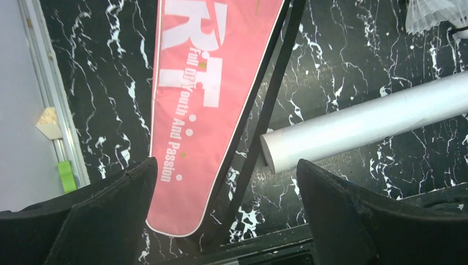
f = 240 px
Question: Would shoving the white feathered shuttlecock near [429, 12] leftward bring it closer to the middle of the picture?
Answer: Yes.

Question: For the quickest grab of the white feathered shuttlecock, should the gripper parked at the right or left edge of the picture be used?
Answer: Right.

